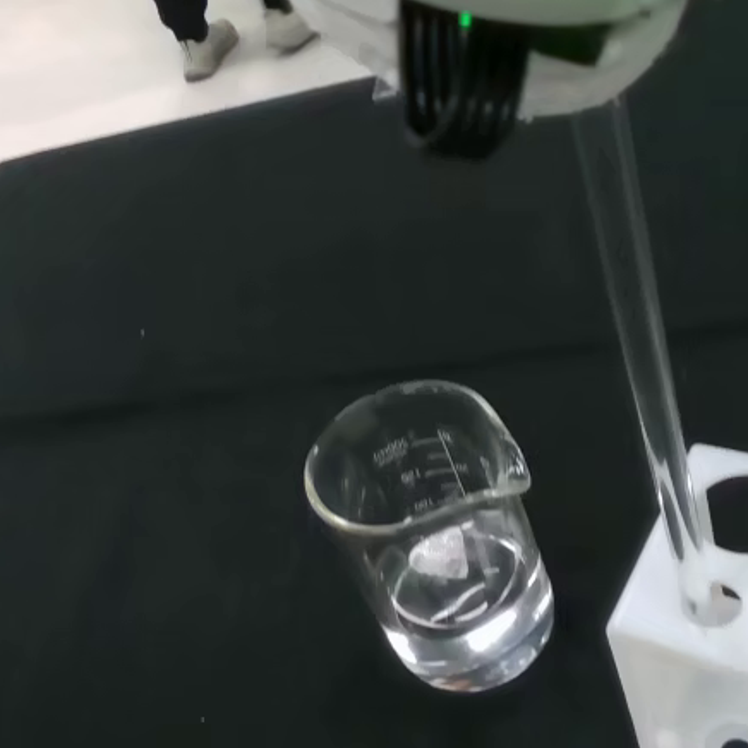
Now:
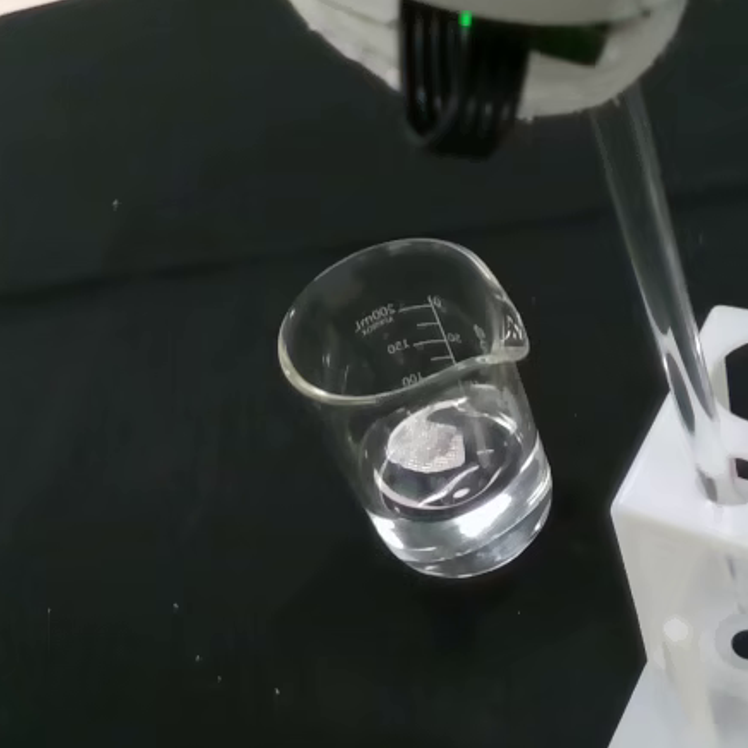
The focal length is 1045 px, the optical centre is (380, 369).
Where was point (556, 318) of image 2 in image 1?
[554, 444]
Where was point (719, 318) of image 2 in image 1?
[699, 454]
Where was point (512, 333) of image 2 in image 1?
[515, 468]
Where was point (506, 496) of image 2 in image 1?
[512, 613]
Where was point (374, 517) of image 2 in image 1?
[390, 633]
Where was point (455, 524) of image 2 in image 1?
[465, 640]
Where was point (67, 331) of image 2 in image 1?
[97, 455]
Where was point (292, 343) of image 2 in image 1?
[316, 475]
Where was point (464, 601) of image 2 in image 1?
[474, 714]
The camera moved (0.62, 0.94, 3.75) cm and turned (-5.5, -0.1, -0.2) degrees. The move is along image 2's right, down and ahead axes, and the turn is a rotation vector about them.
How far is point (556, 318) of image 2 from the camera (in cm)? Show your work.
Same point in image 1: (554, 444)
Lens distortion: small
With the camera's turn undone = (554, 444) rotated by (5.5, 0.1, 0.2) degrees = (555, 344)
Disparity in y = 344 − 318 = 26 px
Pixels from centre = 344 − 369 = -25 px
Depth = (focal length × move down − pixels from centre × move ahead) / disparity = (1045 × 0.94 − (-25) × 3.75) / 26 = (982.3 − (-93.75)) / 26 = 1076.05 / 26 = 41.4 cm
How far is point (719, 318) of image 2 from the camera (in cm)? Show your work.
Same point in image 1: (699, 454)
Lens distortion: small
With the camera's turn undone = (699, 454) rotated by (5.5, 0.1, 0.2) degrees = (700, 355)
Disparity in y = 355 − 318 = 37 px
Pixels from centre = 355 − 369 = -14 px
Depth = (focal length × move down − pixels from centre × move ahead) / disparity = (1045 × 0.94 − (-14) × 3.75) / 37 = (982.3 − (-52.5)) / 37 = 1034.8 / 37 = 28.0 cm
